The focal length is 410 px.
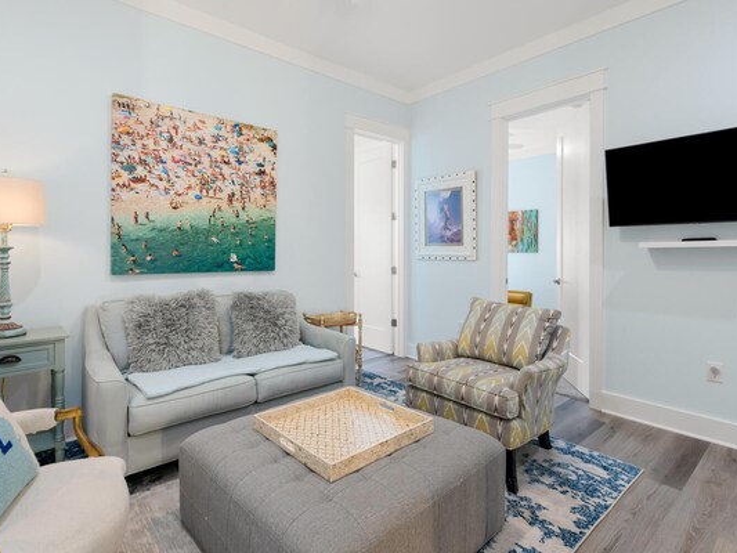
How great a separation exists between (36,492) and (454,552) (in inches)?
55.8

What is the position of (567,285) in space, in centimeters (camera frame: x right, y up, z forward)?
(196, -9, 406)

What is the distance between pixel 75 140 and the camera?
8.60ft

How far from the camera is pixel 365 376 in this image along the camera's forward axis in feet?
13.0

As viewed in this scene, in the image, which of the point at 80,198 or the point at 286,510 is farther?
the point at 80,198

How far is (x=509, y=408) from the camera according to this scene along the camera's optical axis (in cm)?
209

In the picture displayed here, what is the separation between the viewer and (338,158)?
402 centimetres

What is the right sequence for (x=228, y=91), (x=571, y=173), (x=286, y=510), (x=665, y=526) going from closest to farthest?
(x=286, y=510)
(x=665, y=526)
(x=228, y=91)
(x=571, y=173)

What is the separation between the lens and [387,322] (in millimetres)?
4876

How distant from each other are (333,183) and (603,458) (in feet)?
10.0

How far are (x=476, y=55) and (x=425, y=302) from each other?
2.46m

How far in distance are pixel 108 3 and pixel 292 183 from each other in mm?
1727

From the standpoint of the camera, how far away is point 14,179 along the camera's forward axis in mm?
2140

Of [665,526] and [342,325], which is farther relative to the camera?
[342,325]

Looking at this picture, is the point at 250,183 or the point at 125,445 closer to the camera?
the point at 125,445

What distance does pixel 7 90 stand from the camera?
240 cm

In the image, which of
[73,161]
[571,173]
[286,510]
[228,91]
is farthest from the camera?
[571,173]

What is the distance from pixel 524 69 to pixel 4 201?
386 centimetres

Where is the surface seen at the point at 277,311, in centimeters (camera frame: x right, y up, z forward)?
(-69, -26, 308)

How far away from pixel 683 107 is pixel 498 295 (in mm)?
1929

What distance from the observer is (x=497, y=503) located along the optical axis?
1.73m

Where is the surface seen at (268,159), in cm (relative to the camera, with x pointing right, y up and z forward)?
(-85, 100, 350)

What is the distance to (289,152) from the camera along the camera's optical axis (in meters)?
3.67
